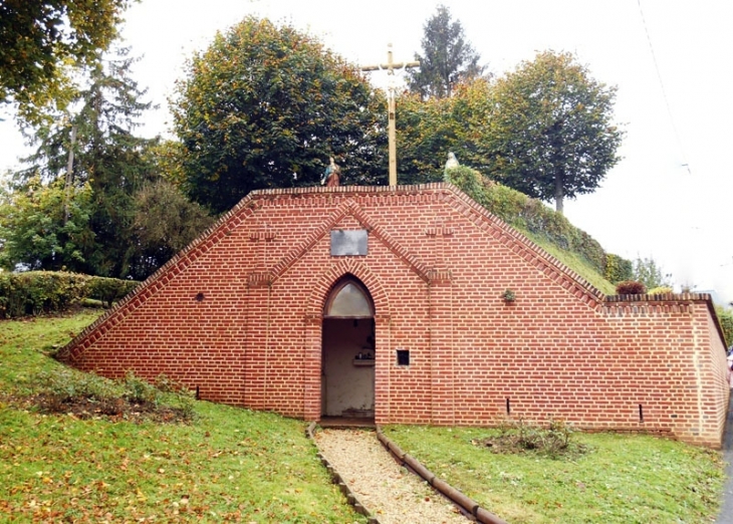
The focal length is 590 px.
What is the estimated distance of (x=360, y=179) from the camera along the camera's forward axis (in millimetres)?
27469

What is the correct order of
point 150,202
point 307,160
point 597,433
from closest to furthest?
point 597,433, point 307,160, point 150,202

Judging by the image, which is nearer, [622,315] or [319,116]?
[622,315]

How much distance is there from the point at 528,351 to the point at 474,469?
444 cm

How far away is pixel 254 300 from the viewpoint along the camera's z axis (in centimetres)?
1402

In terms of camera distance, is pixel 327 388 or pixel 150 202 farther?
pixel 150 202

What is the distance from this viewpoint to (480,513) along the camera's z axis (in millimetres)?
7160

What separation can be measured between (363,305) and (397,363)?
1.61 meters

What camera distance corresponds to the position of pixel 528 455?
9.88 m

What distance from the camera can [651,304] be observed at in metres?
12.5

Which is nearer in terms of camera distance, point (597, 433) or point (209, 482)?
point (209, 482)

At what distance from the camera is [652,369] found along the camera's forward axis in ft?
40.4

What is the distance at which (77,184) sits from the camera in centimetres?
3122

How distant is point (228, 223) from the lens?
14.4 metres

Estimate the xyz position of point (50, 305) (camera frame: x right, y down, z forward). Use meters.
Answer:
(-9.65, 1.33, 17.94)

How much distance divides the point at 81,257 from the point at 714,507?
2808 centimetres

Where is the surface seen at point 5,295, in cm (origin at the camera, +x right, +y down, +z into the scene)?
(-1009, 94, 1641)

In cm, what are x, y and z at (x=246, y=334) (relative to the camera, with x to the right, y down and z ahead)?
(-284, 172, 1388)

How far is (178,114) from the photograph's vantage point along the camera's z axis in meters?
26.6

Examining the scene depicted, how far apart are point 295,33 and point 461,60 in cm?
2074

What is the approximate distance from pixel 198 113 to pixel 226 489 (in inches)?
788

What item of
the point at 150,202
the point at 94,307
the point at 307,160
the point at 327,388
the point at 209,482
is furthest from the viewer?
the point at 150,202

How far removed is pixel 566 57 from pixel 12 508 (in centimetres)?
3090
